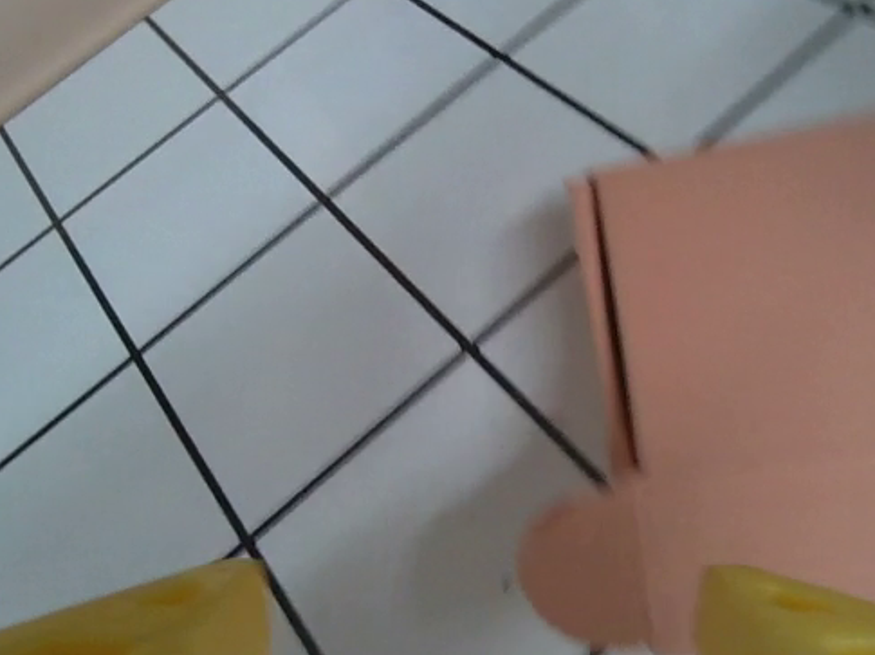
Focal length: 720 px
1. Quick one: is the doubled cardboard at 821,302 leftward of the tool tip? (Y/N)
N
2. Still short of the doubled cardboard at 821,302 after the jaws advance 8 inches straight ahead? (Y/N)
N
